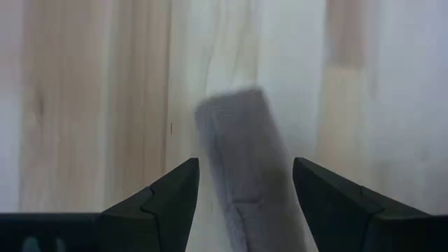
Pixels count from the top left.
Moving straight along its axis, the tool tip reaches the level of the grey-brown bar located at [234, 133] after 29 millimeters.
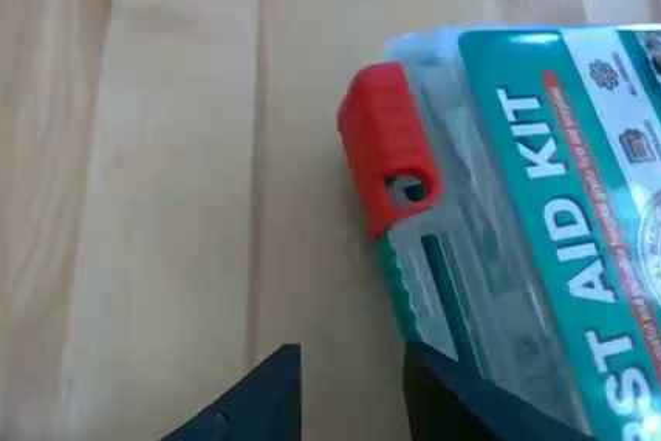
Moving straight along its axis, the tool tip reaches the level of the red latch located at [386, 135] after 24 millimeters.
